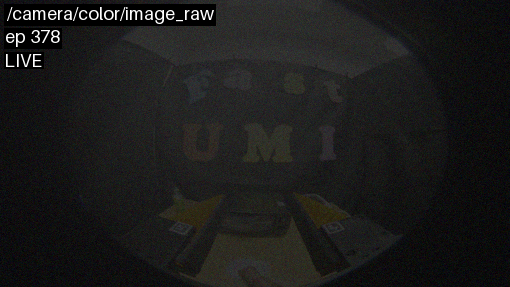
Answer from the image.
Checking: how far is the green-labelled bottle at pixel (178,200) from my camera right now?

54.1 cm

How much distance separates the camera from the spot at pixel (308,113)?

96.3 cm

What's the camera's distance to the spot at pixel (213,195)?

82.1 cm

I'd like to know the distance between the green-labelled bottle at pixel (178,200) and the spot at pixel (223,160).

42.5 cm

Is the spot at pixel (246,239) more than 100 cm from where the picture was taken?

nope

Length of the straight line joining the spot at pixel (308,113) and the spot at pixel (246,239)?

105.0 cm

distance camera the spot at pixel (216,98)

91.2 cm

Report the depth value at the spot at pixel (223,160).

85.7 cm

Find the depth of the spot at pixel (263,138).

91.1 cm

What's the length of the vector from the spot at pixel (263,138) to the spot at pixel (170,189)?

85.7 cm

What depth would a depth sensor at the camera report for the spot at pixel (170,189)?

80.4 cm

